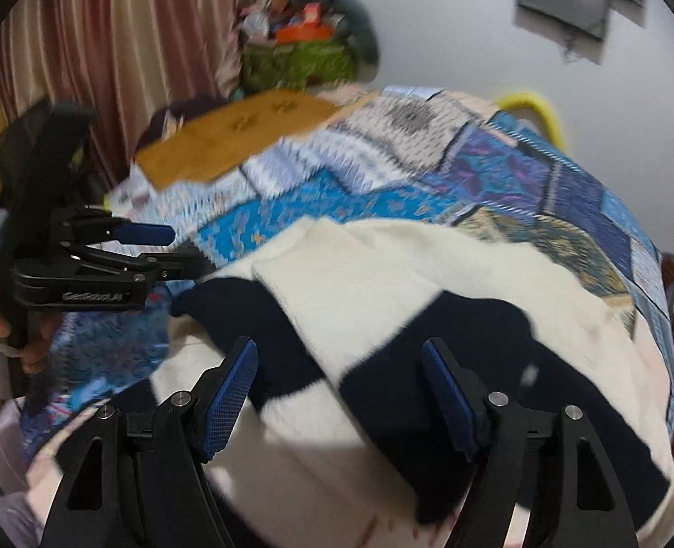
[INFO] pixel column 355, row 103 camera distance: 573 mm.
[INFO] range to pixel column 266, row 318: 162 mm.
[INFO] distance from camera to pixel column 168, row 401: 69 mm.
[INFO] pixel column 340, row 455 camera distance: 112 mm.
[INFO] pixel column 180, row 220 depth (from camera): 303 mm.
